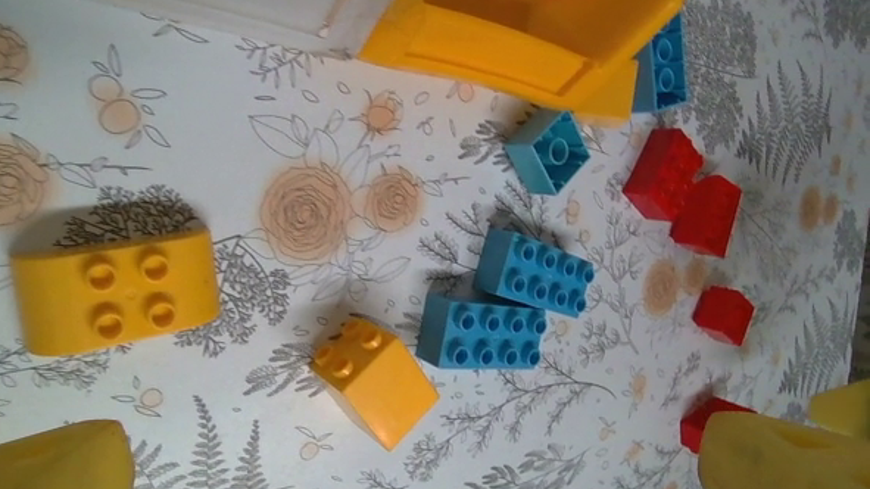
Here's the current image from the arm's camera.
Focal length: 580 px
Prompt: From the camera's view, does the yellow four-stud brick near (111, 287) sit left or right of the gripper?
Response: left

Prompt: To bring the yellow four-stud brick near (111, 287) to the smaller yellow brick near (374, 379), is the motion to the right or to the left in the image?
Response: right

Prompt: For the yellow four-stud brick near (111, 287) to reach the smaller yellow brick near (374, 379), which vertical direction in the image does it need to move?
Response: down

